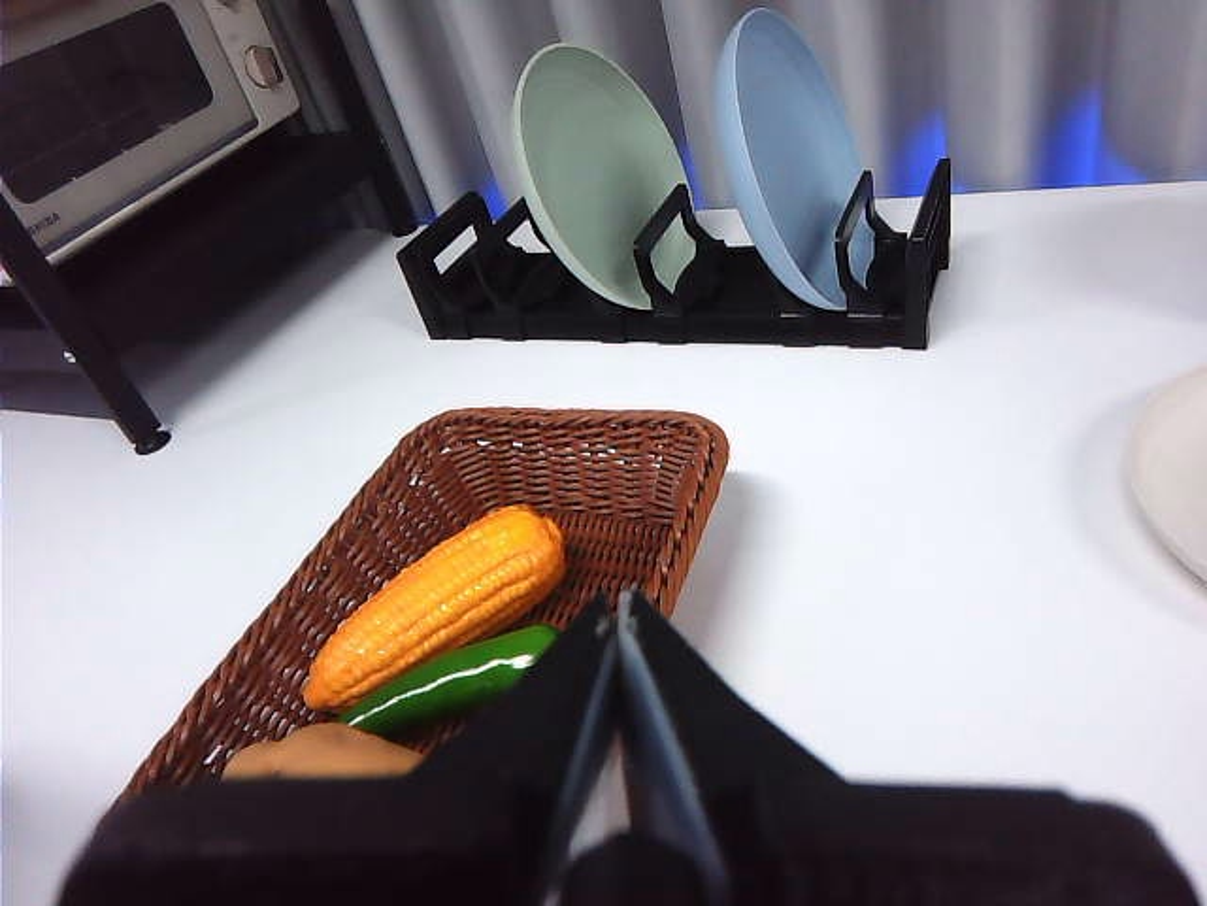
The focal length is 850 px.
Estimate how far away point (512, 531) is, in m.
0.413
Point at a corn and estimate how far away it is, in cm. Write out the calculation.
Position in the image: (466, 589)
Edges: (304, 689), (559, 531)
Apparent size = sqrt((559 - 304)**2 + (689 - 531)**2) = 300 px
Physical size ~ 13.7 cm
Depth = focal length * physical size / apparent size = 850 * 13.7 / 300 = 38.8 cm
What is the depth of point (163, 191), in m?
0.750
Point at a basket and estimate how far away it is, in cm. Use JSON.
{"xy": [627, 482], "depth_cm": 46.8}
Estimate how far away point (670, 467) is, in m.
0.452
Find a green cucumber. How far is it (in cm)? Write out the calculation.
Position in the image: (459, 680)
Edges: (440, 655), (460, 712)
Apparent size = sqrt((460 - 440)**2 + (712 - 655)**2) = 60 px
Physical size ~ 2.7 cm
Depth = focal length * physical size / apparent size = 850 * 2.7 / 60 = 38.2 cm
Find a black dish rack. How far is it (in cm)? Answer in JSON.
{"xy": [500, 291], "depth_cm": 71.4}
